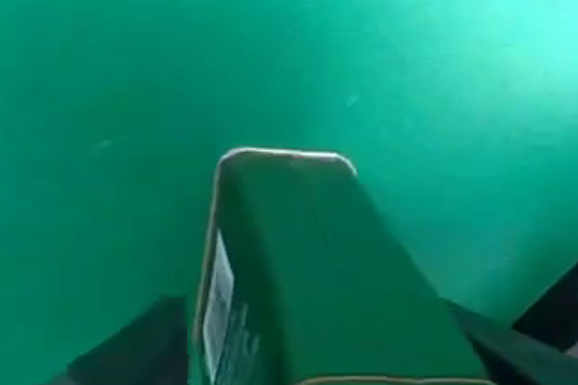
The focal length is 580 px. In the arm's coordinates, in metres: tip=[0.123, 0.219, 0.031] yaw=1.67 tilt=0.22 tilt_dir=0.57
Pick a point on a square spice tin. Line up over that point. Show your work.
Square spice tin: pixel (297, 255)
Going straight down, the gripper lands at: (279, 211)
Gap right in the picture: about -0.005 m, after correcting for the viewing angle (in raw pixels, the point is right of the landing spot)
Gap up in the picture: about 0.021 m, after correcting for the viewing angle (in raw pixels, the point is below the landing spot)
Picture right, in the arm's axes = (cos(yaw), sin(yaw)) = (cos(1.67), sin(1.67)) = (-0.099, 0.995)
Picture up, in the arm's axes = (-sin(yaw), cos(yaw)) = (-0.995, -0.099)
Move = gap right * picture right + gap up * picture up = -0.005 * (-0.099, 0.995) + 0.021 * (-0.995, -0.099) = (-0.020, -0.007) m
Target = tip + move = (0.123, 0.219) + (-0.020, -0.007) = (0.103, 0.212) m
Distance to move = sqrt((-0.020)^2 + (-0.007)^2) = 0.021 m
Lined up before moving (within 0.02 m)? 0.021 >= 0.02, so no
